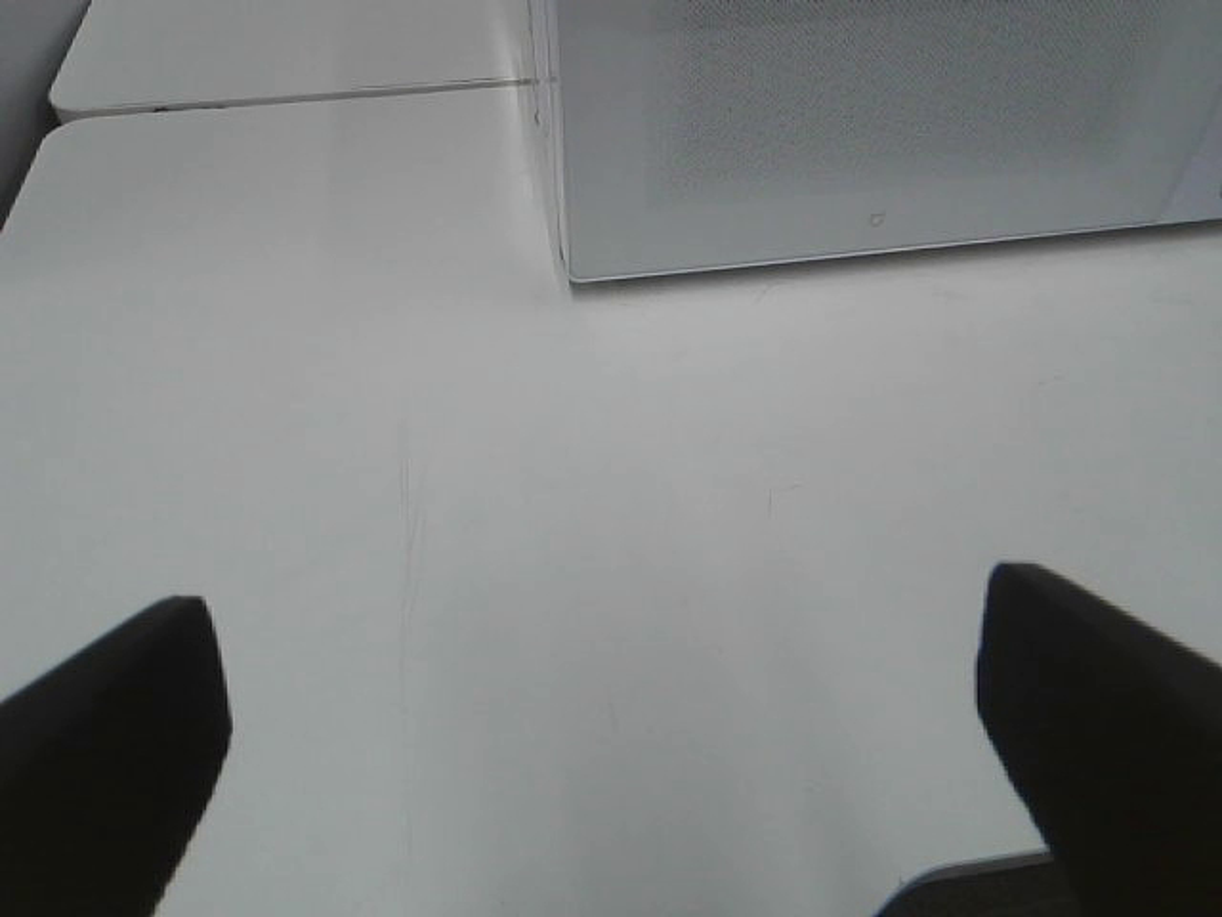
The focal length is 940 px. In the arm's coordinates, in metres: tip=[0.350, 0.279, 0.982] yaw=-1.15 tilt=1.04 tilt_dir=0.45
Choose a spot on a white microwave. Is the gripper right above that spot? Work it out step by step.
White microwave: at (722, 132)
Where the gripper would land: below the picture
Error right in the picture: about 0.052 m
Error up in the picture: about 0.352 m
Picture right, in the arm's axes = (cos(yaw), sin(yaw)) = (cos(-1.15), sin(-1.15)) = (0.408, -0.913)
Picture up, in the arm's axes = (-sin(yaw), cos(yaw)) = (0.913, 0.408)
Move = error right * picture right + error up * picture up = 0.052 * (0.408, -0.913) + 0.352 * (0.913, 0.408) = (0.343, 0.096) m
Goal = tip + move = (0.350, 0.279) + (0.343, 0.096) = (0.693, 0.375) m
Distance to move = sqrt(0.343^2 + 0.096^2) = 0.356 m
Lined up (within 0.02 m)? 0.356 >= 0.02, so no
